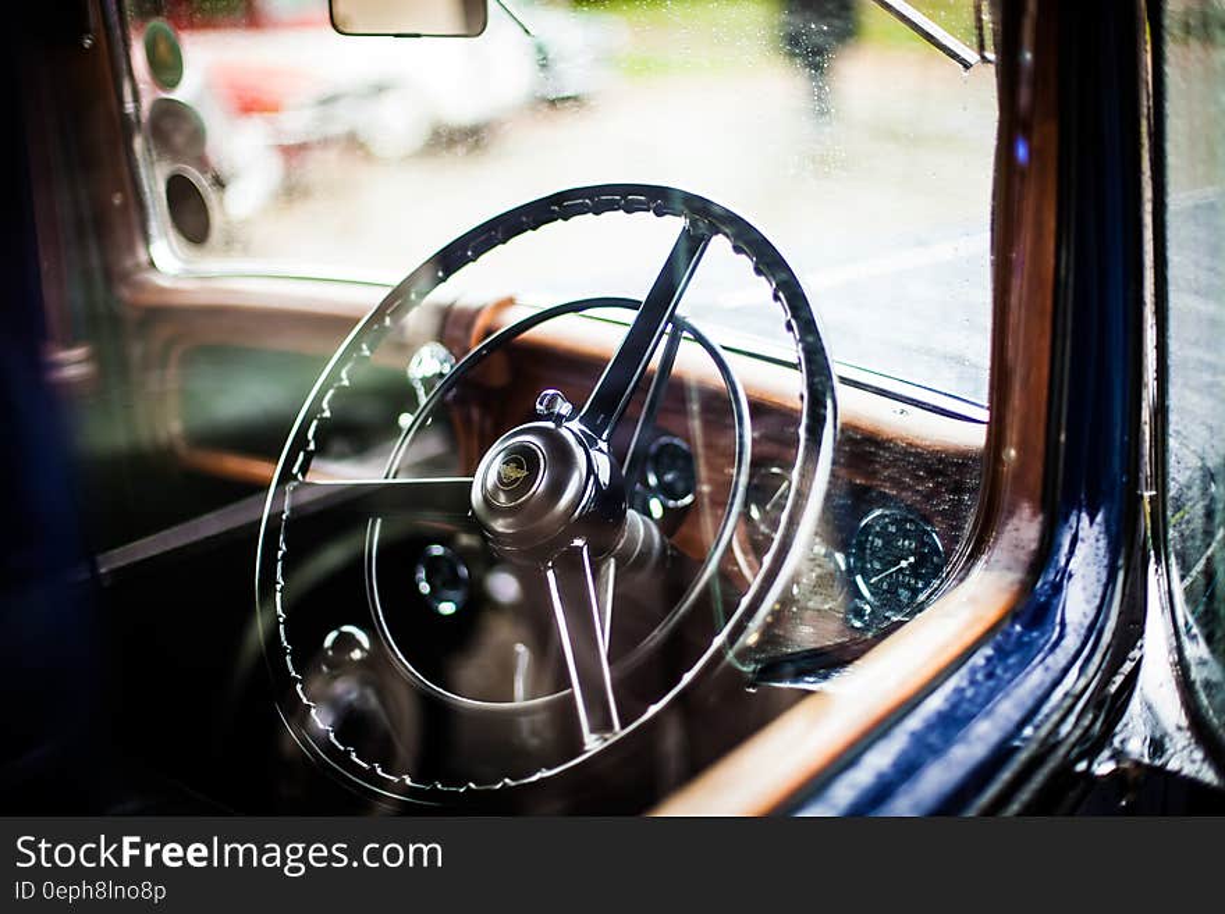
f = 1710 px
the steering wheel spoke located at <645, 334> real width ... 2.3 cm
the horn button measured width ... 8.9 cm
the steering wheel spoke located at <645, 334> depth (from camera) ... 120.0 cm
depth reading for the horn button ... 113.1 cm
